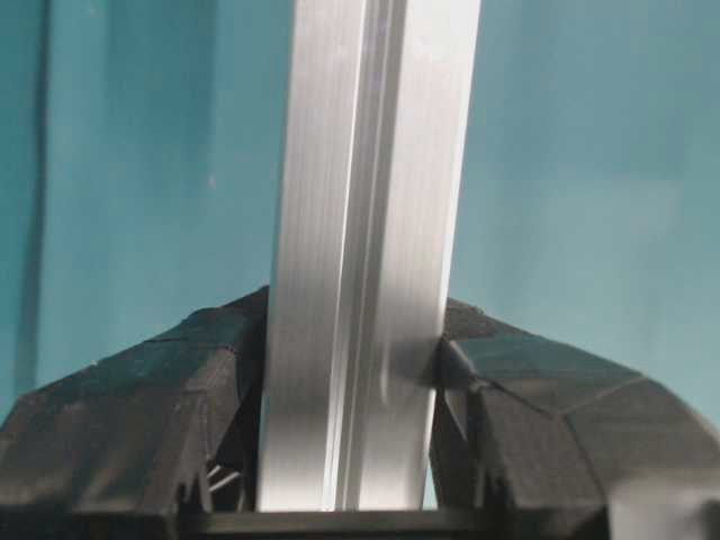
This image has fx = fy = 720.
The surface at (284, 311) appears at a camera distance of 11.9 cm.
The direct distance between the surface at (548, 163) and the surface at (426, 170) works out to 28.3 cm.
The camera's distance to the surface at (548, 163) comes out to 38.1 cm.
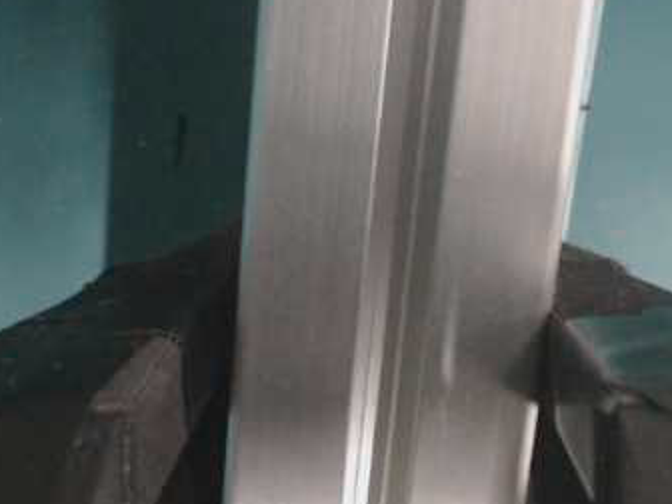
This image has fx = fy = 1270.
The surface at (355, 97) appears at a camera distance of 11.5 cm.
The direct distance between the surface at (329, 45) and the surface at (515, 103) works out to 1.8 cm.
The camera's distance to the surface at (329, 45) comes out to 11.4 cm.
